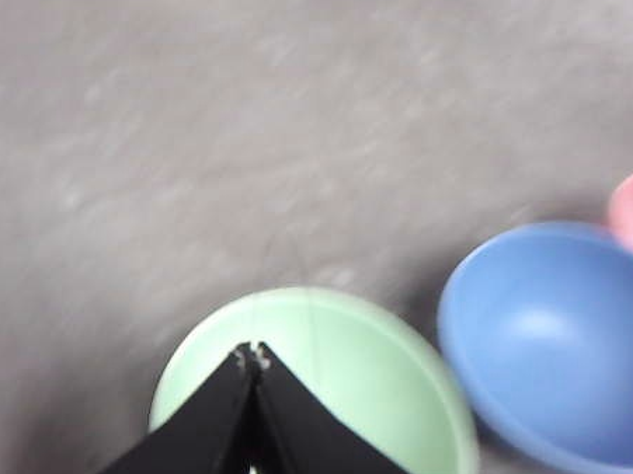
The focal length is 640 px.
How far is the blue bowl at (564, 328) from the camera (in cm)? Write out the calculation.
True span ≈ 15.5 cm
Edges: (564, 223), (564, 470)
Span in the image = 470 - 223 = 247 px
Distance = focal length × true span / span in the image = 640 × 15.5 / 247 = 40.2 cm
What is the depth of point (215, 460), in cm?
8.6
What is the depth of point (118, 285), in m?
0.445
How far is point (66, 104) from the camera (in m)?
0.566
